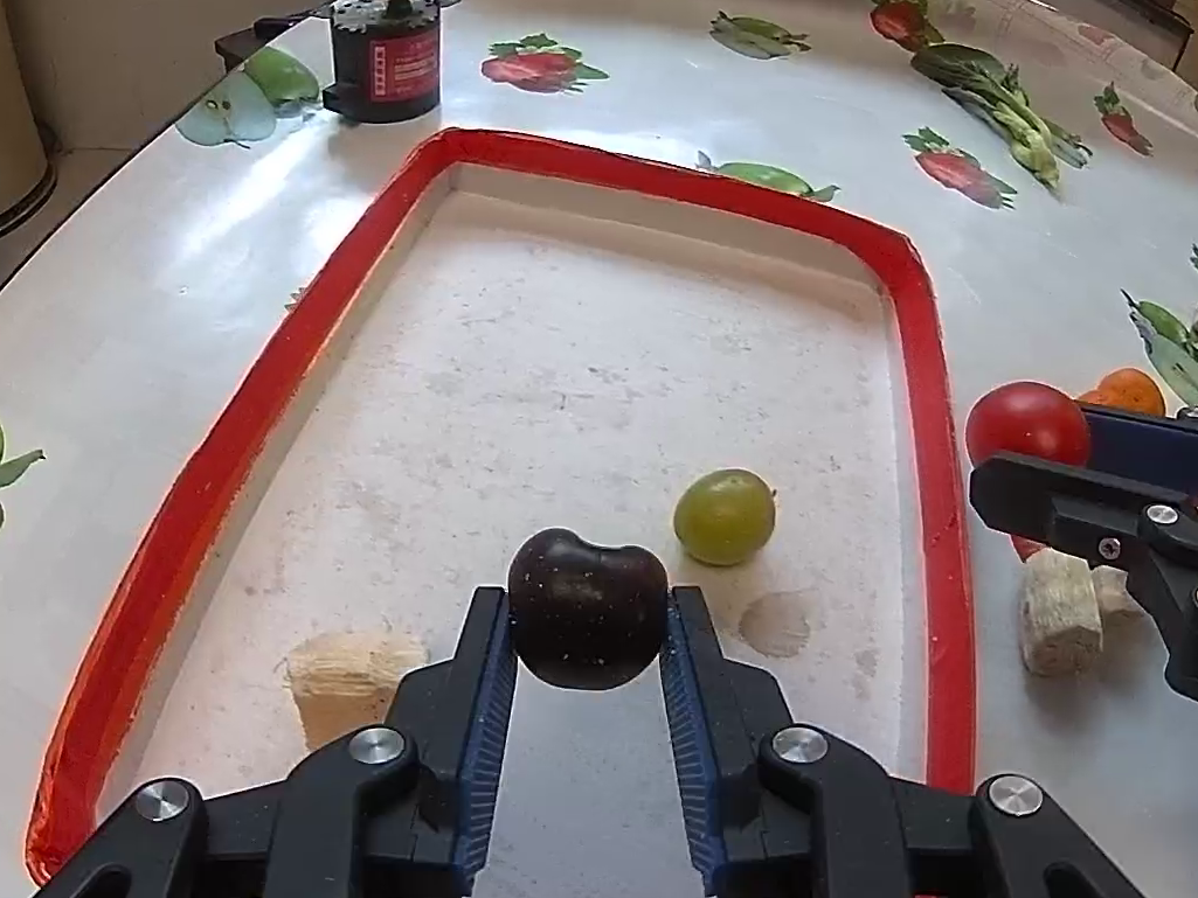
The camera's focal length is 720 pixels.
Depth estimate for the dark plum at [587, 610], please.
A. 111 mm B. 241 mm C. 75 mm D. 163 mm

A

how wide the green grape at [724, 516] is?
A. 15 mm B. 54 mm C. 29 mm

C

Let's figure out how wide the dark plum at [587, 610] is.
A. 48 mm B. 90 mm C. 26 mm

C

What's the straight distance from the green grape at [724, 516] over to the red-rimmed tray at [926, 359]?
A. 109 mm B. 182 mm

A

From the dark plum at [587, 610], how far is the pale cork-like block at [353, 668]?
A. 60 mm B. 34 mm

A

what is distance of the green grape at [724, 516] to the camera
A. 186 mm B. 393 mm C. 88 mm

A

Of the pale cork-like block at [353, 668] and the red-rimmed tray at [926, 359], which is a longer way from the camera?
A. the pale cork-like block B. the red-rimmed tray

B

